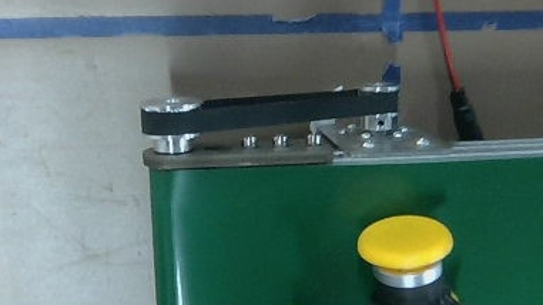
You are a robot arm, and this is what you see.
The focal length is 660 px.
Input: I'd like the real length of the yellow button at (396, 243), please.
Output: 39 mm end to end.
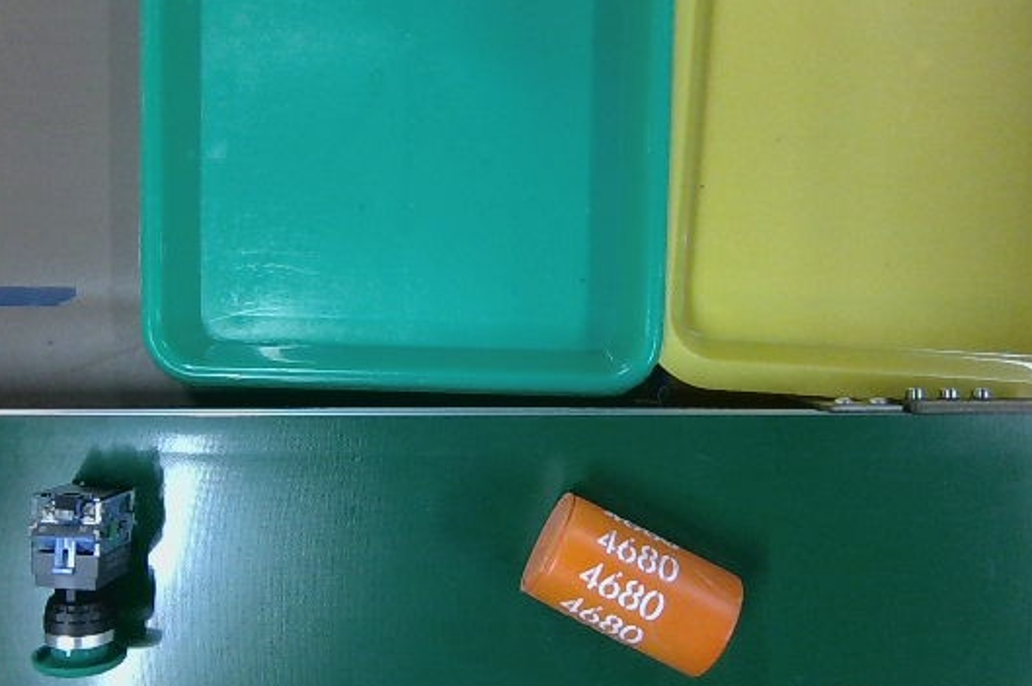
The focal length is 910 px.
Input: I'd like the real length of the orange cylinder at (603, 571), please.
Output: 86 mm end to end.
